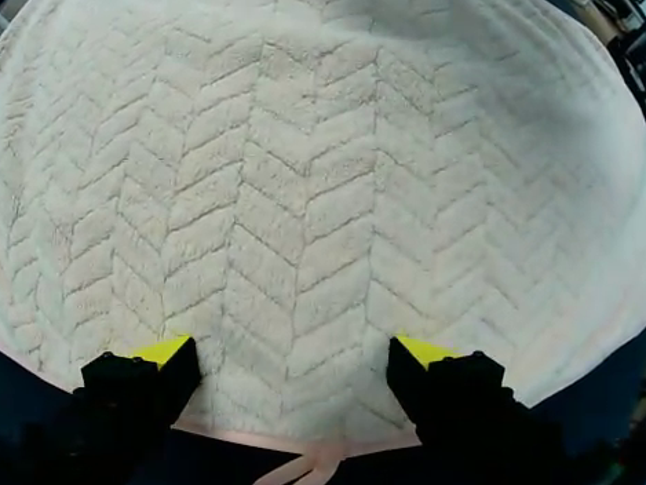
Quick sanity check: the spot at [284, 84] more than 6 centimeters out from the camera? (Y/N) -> Y
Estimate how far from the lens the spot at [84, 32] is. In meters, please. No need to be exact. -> 0.10 meters
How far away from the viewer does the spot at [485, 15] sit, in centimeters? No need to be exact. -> 13 centimeters
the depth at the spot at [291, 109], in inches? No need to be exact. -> 4 inches
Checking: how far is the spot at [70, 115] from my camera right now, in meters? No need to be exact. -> 0.10 meters
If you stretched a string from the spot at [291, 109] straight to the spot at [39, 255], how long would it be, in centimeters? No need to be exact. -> 14 centimeters
